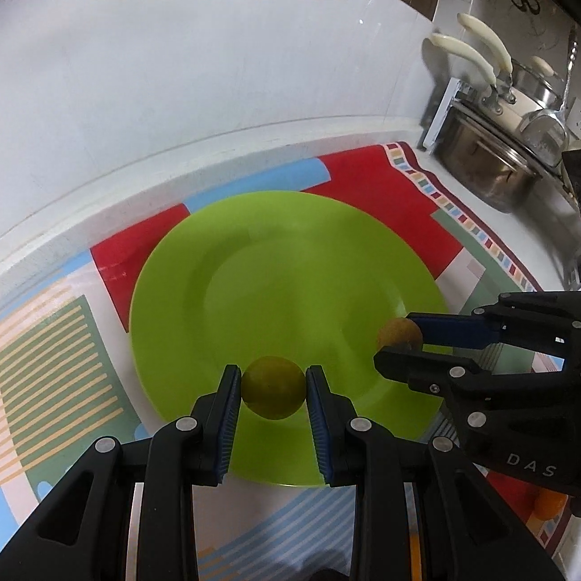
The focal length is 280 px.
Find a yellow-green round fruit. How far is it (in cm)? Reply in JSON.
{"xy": [272, 384], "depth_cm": 10.7}
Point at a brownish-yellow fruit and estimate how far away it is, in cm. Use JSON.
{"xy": [399, 331], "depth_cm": 13.2}
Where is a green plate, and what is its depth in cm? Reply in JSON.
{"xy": [299, 277], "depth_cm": 19.6}
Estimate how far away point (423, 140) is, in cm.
37.7
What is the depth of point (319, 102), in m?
0.229
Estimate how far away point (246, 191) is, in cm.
22.8
